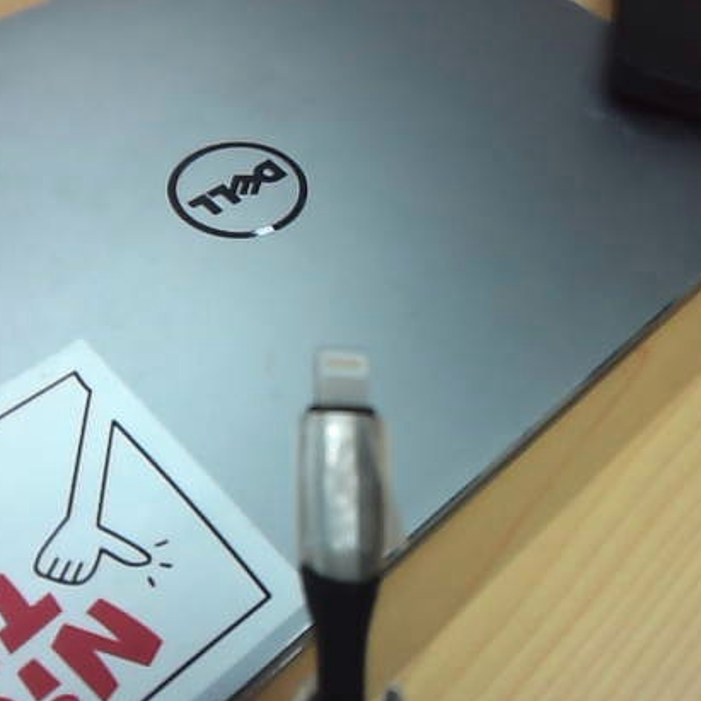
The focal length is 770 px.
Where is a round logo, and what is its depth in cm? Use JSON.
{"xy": [231, 190], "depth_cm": 23.0}
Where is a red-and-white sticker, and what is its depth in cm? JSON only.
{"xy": [75, 596], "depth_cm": 16.3}
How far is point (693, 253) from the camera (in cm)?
23.5
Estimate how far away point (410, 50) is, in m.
0.27
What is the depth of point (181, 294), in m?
0.21
